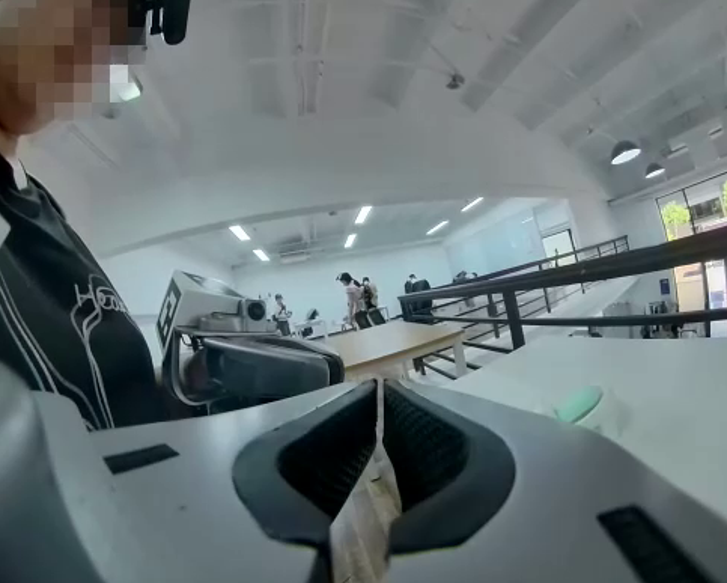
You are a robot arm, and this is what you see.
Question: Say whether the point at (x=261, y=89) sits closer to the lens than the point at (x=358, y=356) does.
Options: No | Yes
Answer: No

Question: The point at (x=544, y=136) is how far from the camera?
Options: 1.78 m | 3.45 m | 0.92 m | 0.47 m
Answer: 3.45 m

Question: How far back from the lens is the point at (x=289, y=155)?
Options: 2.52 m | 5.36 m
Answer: 2.52 m

